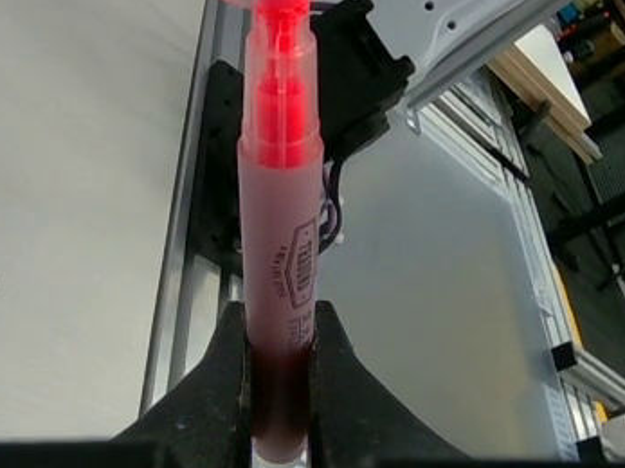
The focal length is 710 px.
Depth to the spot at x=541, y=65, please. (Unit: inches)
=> 45.0 inches
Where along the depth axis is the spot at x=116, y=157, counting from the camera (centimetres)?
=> 45.1 centimetres
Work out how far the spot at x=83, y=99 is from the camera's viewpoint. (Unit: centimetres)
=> 45.3 centimetres
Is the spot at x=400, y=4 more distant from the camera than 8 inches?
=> yes
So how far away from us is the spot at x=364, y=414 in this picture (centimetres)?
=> 8.9 centimetres
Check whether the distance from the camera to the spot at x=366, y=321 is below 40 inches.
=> yes
